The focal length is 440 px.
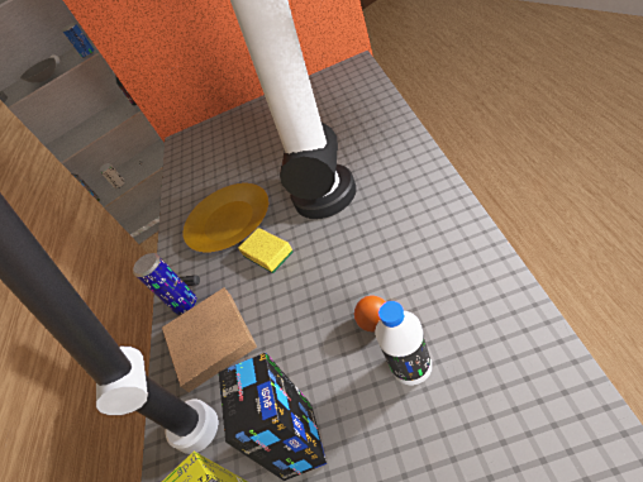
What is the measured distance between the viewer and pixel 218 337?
0.755m

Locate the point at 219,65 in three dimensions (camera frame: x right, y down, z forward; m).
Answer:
(-0.286, -0.494, 1.267)

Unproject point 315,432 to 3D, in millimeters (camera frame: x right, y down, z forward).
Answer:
(-8, 265, 599)

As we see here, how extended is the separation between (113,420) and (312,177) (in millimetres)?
847

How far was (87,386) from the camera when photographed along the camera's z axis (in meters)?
1.102

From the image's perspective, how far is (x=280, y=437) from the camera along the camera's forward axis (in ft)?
1.618

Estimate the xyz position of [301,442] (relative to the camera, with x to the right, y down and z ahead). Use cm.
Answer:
(-2.3, 24.1, 51.7)

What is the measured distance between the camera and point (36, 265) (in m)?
0.399

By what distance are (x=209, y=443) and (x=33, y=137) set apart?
3.649 feet

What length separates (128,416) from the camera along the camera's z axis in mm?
1202

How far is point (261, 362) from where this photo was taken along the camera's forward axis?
52.0 centimetres

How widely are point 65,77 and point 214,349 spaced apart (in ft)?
6.706

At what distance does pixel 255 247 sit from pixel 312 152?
0.216 metres

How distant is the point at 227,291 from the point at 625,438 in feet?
2.101

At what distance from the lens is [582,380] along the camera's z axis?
0.553m

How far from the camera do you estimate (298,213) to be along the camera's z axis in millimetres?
944

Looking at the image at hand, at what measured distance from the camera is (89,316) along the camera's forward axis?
1.526 feet

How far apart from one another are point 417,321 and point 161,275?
46.3 centimetres
